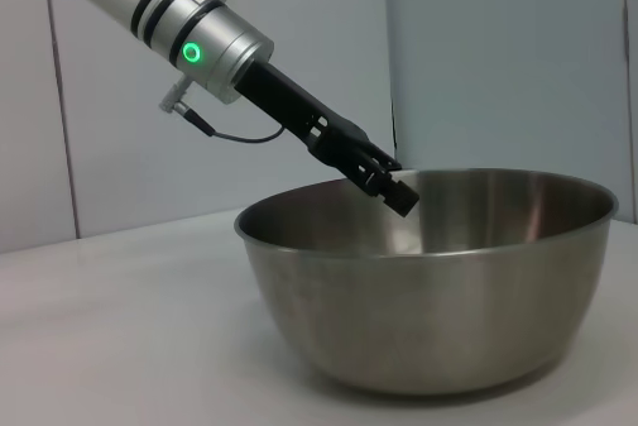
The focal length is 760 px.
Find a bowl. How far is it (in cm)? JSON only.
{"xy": [459, 296], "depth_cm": 35.3}
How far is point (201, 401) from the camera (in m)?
0.416
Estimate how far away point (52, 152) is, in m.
0.792
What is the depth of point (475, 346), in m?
0.368
